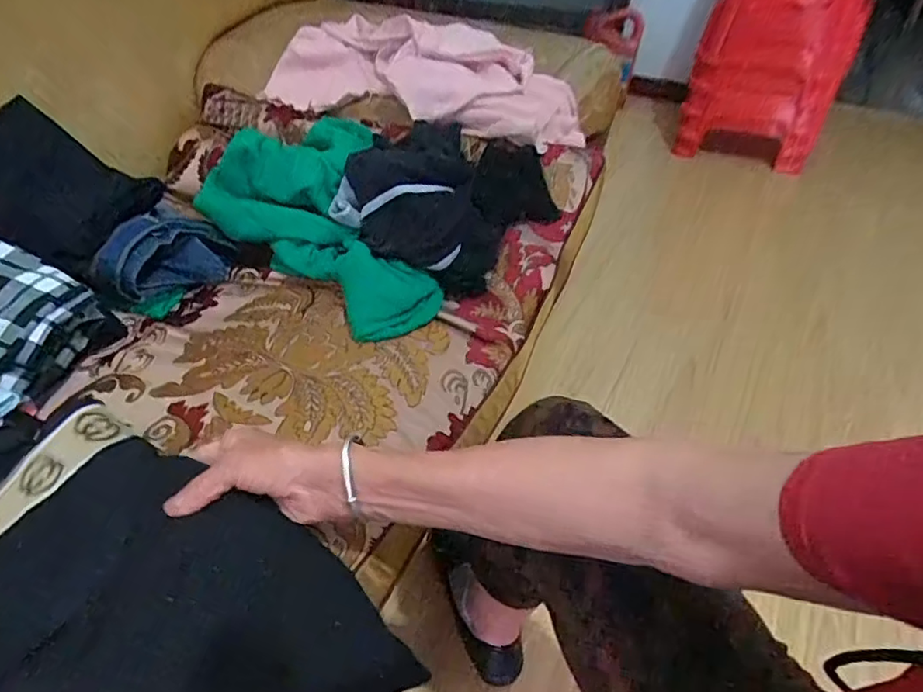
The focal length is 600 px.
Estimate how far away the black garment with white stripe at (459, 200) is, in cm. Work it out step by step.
Endpoints: (329, 211), (560, 211)
Actual size ≈ 26.2 cm
Apparent size = 560 - 329 = 231 px
Depth = focal length * actual size / apparent size = 600 * 26.2 / 231 = 68.1 cm
